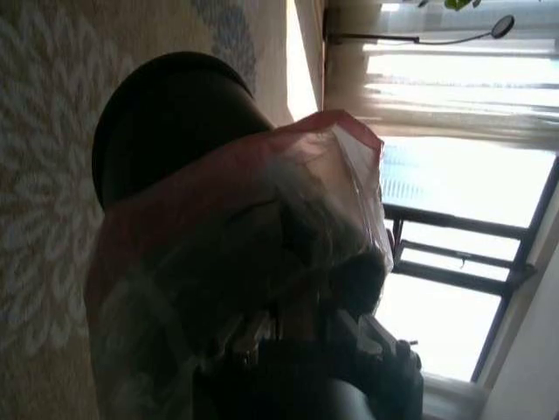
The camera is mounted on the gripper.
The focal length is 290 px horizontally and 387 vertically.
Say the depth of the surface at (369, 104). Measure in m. roughly 2.82 meters
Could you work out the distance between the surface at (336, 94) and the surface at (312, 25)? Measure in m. roughly 0.86 meters
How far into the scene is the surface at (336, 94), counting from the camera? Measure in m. roughly 2.87 meters
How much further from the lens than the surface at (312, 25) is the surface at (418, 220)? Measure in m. roughly 1.35 meters
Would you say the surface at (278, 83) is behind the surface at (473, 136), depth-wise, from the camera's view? no
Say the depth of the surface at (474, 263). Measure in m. roughly 3.40 meters
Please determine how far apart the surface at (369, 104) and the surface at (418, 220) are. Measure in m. roughly 1.32 meters
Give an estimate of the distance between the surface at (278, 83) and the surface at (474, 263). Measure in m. roughly 3.15 meters
